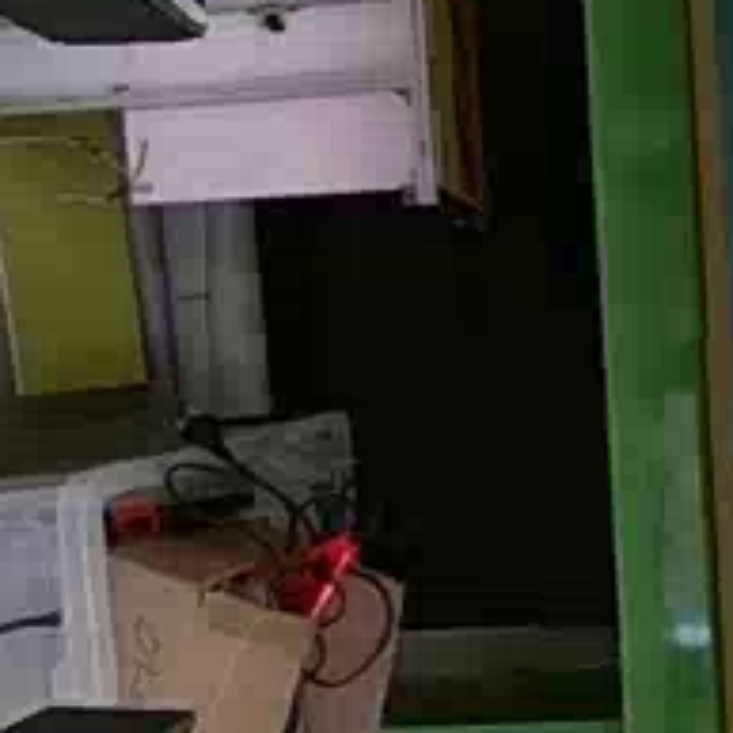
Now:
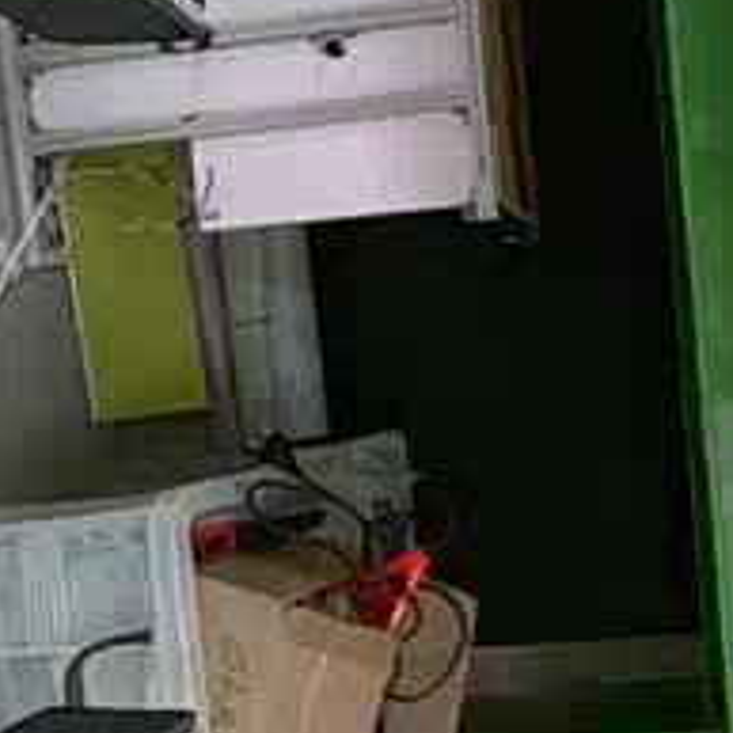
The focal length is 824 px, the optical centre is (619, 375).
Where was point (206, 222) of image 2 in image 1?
[138, 195]
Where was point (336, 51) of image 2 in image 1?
[276, 25]
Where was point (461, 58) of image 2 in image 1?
[404, 39]
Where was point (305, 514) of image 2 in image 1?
[228, 497]
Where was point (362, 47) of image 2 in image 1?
[303, 23]
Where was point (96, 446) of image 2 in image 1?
[21, 419]
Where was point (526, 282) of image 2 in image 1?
[474, 266]
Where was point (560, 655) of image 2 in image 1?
[498, 639]
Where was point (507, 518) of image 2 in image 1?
[448, 502]
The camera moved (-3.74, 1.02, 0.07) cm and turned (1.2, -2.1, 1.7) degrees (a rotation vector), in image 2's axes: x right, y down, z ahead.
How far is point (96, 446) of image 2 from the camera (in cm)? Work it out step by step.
In image 1: (21, 419)
Lens distortion: too large to triangulate
Depth ≈ 97.5 cm
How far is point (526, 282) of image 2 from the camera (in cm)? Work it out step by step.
In image 1: (474, 266)
Lens distortion: small
Without the rotation = (474, 266) rotated by (-1.2, 2.1, -1.7) degrees = (502, 288)
Parallax in x = 502 − 526 = -24 px
Pixels from centre = 502 − 619 = -117 px
Depth = (focal length × move right − pixels from centre × move ahead) / parallax = (824 × (-3.74) − (-117) × 0.07) / (-24) = (-3081.76 − (-8.19)) / (-24) = -3073.57 / (-24) = 128.1 cm
